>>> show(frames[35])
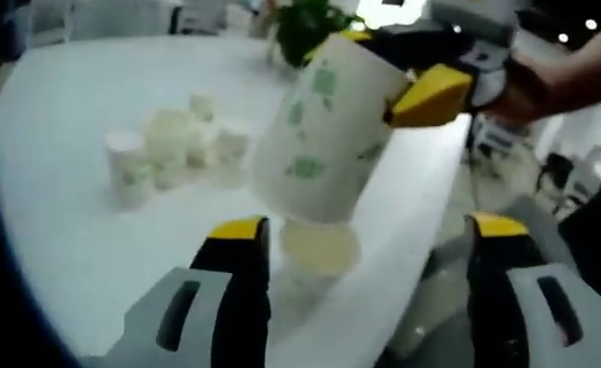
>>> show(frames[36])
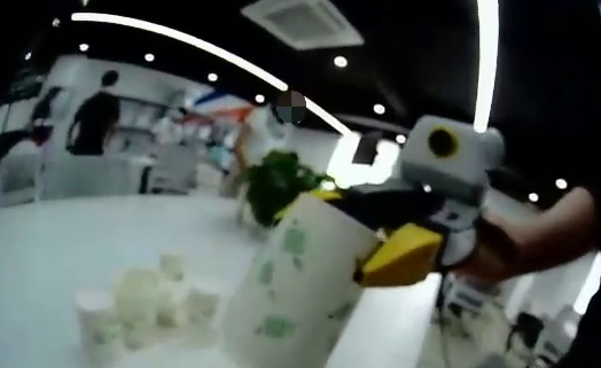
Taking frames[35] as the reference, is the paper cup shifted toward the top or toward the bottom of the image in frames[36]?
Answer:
toward the bottom
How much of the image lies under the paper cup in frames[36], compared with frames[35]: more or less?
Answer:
less
